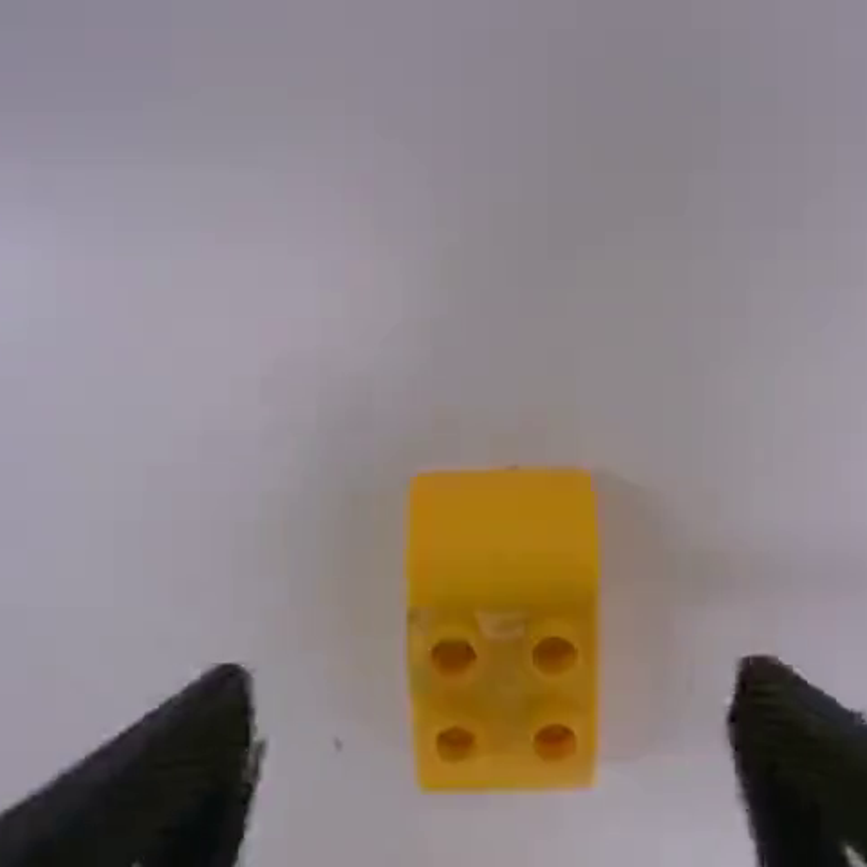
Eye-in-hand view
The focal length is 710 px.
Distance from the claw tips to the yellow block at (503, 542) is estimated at 2.3 centimetres.
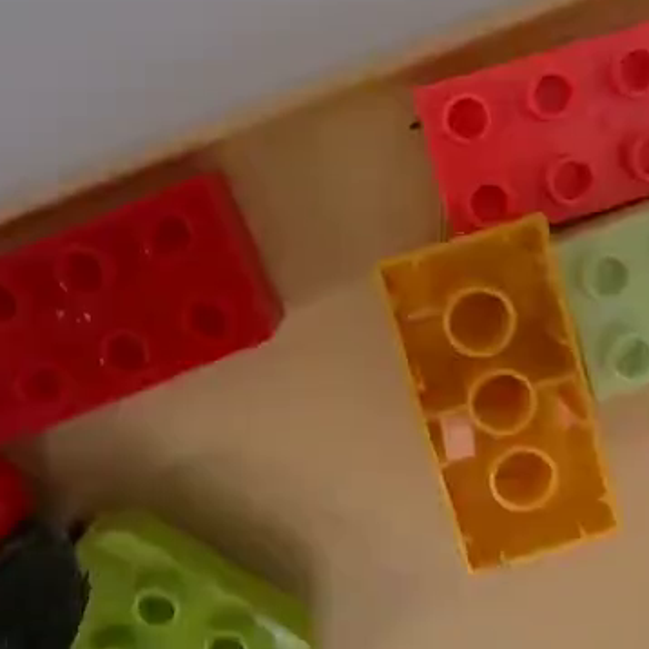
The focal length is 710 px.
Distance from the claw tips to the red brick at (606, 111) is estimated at 8.8 centimetres.
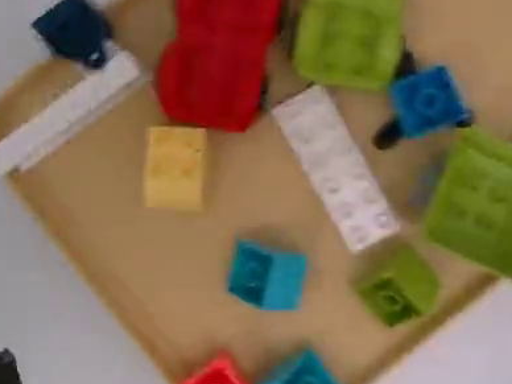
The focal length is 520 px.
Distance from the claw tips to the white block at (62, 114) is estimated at 21.6 centimetres.
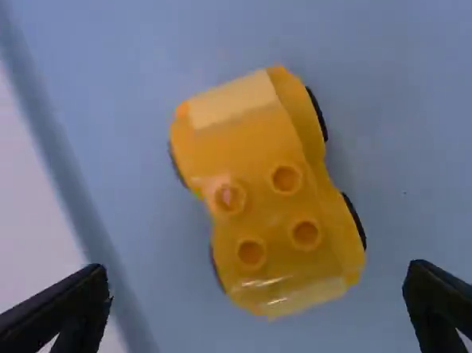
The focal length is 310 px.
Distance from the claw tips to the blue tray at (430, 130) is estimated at 10.7 centimetres.
